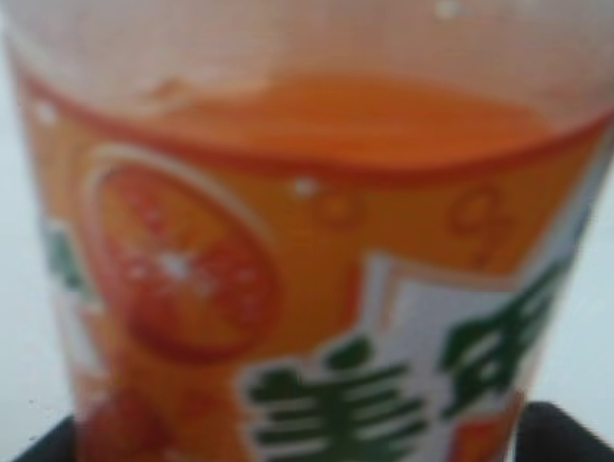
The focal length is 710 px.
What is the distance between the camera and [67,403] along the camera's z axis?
8.91 inches

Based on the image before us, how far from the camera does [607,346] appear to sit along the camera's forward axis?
0.256 m

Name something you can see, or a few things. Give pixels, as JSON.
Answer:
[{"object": "label", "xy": [312, 384]}]

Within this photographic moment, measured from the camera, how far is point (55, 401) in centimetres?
22.7

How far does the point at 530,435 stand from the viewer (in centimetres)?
11.0

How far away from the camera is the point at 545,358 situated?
25.0cm

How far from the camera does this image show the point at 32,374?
0.768ft

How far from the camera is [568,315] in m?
0.267
